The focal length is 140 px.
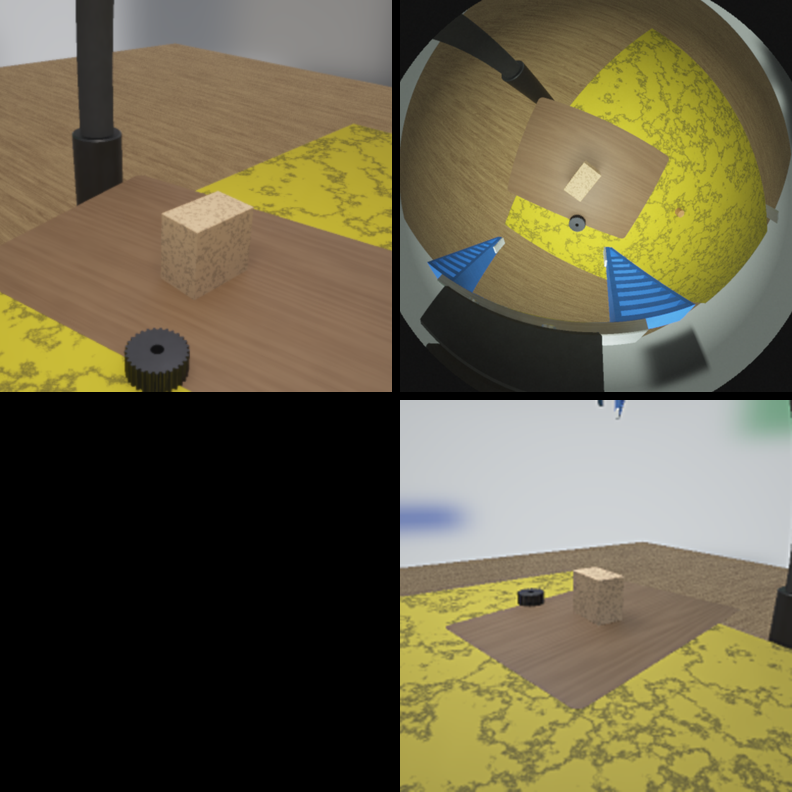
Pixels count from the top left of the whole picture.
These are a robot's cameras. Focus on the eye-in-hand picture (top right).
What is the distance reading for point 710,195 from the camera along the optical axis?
0.453 meters

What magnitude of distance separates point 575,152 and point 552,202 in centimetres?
17.5

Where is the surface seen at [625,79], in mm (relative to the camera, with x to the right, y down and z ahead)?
(90, -359, 324)

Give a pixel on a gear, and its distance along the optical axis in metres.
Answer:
(577, 226), 0.450 metres

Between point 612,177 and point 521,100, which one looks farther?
point 521,100

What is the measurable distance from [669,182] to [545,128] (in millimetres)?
432

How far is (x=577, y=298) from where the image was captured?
179.2 centimetres

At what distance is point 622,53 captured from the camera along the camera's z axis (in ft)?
0.945

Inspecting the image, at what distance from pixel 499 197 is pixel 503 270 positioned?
4.006 feet

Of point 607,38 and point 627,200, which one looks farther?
point 607,38

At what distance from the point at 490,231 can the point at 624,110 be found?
1.866 m

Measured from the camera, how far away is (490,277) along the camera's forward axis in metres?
1.690

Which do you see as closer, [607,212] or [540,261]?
[607,212]

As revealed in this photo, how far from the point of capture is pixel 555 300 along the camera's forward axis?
1.830 metres

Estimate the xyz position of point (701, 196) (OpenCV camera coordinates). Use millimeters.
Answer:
(423, 1, 453)

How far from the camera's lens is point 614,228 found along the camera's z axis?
480mm

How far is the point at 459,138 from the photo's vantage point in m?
0.999

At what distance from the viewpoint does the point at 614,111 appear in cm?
36.1

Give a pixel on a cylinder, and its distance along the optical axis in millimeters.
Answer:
(679, 212), 443 millimeters

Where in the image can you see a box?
[583, 181]
